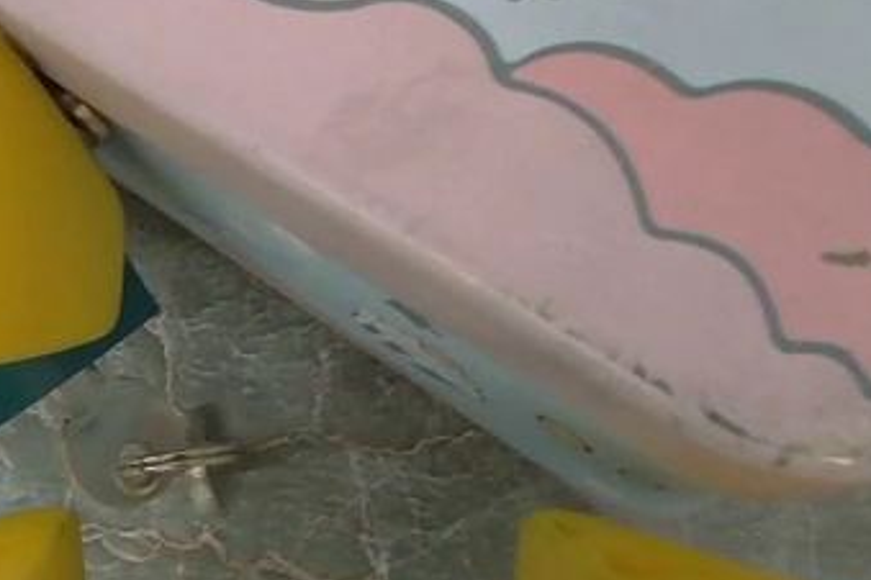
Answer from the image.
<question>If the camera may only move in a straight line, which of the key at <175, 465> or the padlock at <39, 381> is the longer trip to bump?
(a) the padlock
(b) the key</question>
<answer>b</answer>
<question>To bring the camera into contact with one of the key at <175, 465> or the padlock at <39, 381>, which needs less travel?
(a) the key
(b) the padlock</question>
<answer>b</answer>
